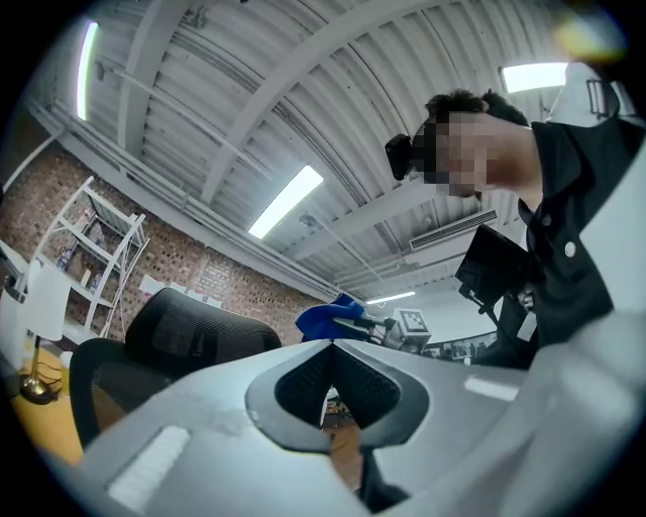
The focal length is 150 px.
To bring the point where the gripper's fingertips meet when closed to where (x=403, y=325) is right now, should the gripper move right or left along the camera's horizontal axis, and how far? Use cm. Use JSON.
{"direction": "right", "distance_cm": 13.3}

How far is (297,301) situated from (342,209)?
1994mm

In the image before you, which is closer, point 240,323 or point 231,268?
point 240,323

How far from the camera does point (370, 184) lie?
5.670 feet

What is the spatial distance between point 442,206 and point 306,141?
194.9cm

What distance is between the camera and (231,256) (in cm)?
223.9

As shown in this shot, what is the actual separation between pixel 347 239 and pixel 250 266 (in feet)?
5.64

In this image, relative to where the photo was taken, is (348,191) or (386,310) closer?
(348,191)

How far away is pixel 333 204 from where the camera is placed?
2.03 metres

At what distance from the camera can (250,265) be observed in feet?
8.05

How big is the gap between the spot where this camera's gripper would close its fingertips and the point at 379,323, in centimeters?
20.6

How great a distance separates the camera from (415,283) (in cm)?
349.8

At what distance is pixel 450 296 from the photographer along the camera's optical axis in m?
3.02

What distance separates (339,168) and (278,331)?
8.787ft

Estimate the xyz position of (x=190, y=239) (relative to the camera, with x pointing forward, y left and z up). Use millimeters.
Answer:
(1826, 2042, 315)

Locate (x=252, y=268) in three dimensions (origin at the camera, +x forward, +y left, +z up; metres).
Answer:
(2.475, 1.273, -0.127)

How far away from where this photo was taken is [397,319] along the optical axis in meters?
0.27

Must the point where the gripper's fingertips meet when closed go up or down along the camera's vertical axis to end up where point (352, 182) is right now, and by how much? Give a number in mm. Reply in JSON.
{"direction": "up", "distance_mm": 1019}

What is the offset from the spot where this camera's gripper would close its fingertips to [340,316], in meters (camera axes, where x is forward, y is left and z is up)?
(0.183, -0.020, -0.058)

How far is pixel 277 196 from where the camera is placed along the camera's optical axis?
4.369 feet

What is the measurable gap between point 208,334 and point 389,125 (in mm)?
1946

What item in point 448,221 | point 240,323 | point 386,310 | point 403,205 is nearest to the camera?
point 240,323

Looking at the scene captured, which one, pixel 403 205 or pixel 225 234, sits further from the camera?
pixel 225 234

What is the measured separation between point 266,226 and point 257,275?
1221 millimetres

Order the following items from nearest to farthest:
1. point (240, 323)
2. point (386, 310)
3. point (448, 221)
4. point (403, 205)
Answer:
point (240, 323)
point (403, 205)
point (448, 221)
point (386, 310)

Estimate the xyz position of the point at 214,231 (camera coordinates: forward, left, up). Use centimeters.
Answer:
(210.8, 180.3, 46.8)

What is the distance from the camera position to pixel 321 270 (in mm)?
3436
